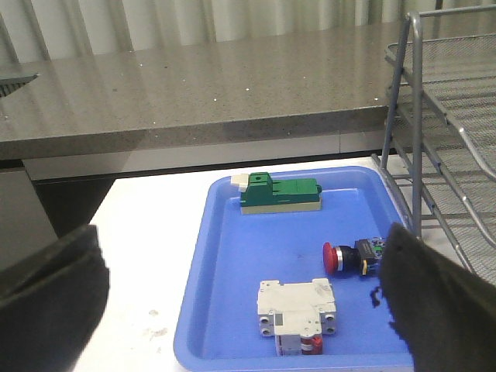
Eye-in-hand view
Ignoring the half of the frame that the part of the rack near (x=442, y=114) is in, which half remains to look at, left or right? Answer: left
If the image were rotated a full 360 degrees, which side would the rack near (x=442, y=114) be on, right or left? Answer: right
